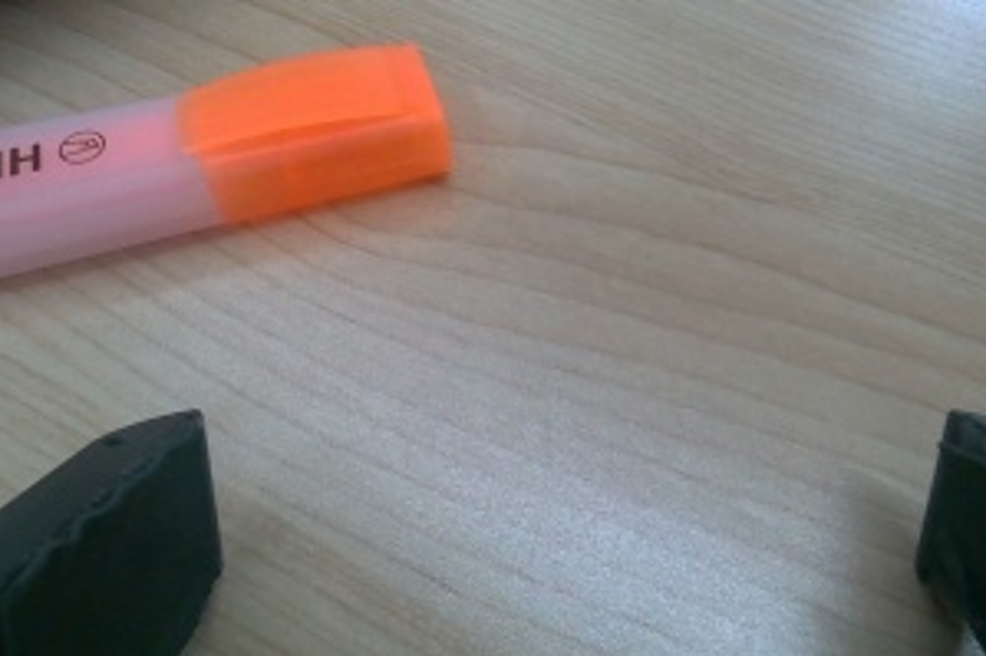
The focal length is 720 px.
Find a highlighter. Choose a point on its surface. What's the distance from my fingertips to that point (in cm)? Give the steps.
Where the fingertips would meet: at (559, 436), depth ≈ 11.2 cm
Highlighter: at (120, 163), depth ≈ 11.0 cm
Forward = object depth - fingertip depth = 11.0 - 11.2 = -0.2 cm
Right of the fingertips ≈ -6.8 cm
Down from the fingertips ≈ -4.2 cm
Total distance = √(forward² + right² + down²) = √((-0.2)² + (-6.8)² + (-4.2)²) = 8.0 cm
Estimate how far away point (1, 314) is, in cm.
11.5
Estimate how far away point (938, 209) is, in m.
0.124
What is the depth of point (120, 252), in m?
0.120
